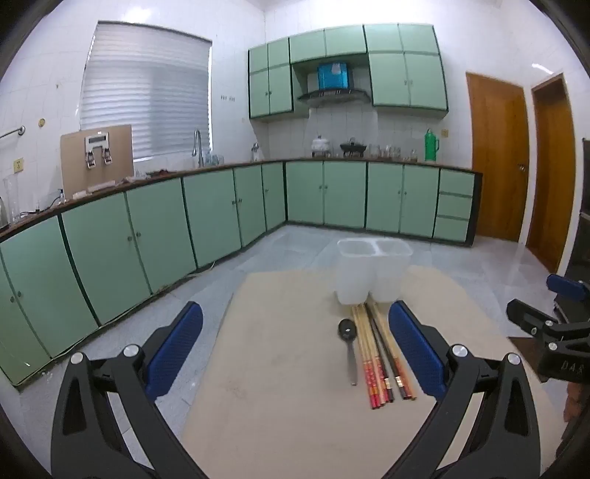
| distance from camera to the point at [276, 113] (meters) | 2.34 |
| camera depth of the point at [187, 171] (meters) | 1.33 |
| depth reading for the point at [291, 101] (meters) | 2.20 |
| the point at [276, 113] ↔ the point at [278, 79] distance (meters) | 0.45 |
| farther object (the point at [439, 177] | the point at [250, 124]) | point at [250, 124] |
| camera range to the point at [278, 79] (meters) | 2.14 |
